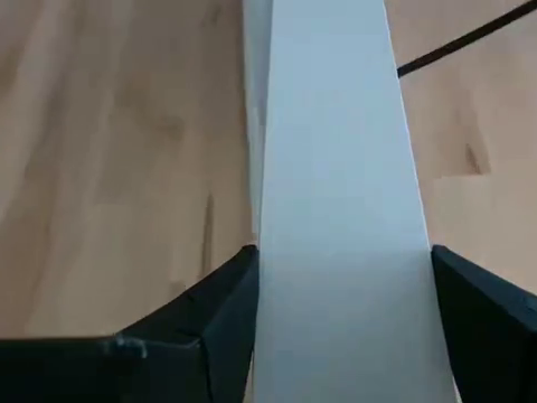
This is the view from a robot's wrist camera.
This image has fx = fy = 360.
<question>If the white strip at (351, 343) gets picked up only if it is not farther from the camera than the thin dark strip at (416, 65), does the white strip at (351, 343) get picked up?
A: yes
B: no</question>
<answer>A</answer>
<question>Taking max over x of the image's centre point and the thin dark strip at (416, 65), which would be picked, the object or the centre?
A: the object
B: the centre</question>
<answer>A</answer>
